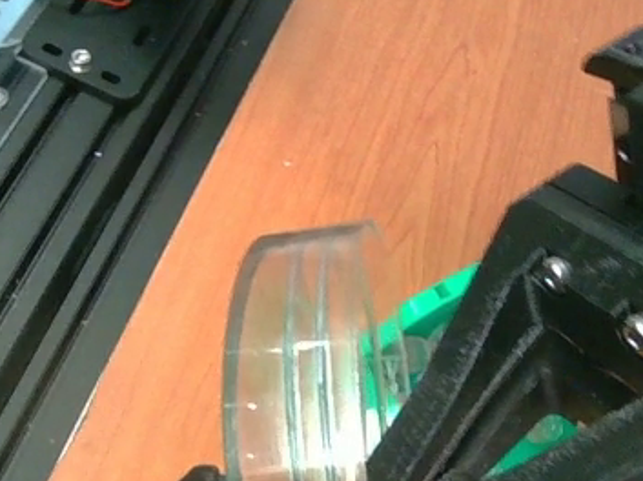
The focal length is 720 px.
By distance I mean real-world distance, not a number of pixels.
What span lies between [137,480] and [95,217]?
0.138m

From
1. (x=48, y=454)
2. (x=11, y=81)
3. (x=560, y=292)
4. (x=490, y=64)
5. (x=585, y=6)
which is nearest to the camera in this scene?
(x=560, y=292)

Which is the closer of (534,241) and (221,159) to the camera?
(534,241)

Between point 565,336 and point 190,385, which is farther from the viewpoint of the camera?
point 190,385

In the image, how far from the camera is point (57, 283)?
366mm

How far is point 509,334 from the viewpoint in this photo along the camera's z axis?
138mm

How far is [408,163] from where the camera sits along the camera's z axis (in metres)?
0.447

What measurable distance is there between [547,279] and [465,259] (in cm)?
30.2

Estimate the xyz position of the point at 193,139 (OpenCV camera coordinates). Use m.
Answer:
(-0.073, -0.058, 0.414)

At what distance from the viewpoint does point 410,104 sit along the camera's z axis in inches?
18.24

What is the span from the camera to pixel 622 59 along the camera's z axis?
130 mm

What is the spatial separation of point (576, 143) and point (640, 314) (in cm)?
40.3

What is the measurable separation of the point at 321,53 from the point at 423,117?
77 mm

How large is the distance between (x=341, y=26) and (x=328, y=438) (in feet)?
1.311

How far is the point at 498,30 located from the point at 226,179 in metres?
0.236

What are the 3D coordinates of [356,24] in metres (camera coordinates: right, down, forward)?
(0.023, -0.142, 0.474)

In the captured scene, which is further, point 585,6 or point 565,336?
point 585,6

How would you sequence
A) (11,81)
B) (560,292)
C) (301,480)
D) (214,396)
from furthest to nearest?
(11,81) > (214,396) > (560,292) > (301,480)

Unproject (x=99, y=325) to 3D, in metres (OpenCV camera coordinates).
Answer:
(-0.113, 0.043, 0.363)

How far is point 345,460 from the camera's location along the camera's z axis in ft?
0.355

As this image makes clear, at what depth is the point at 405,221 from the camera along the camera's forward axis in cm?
43.2

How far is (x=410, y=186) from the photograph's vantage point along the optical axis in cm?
44.1

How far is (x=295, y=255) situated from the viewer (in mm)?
126
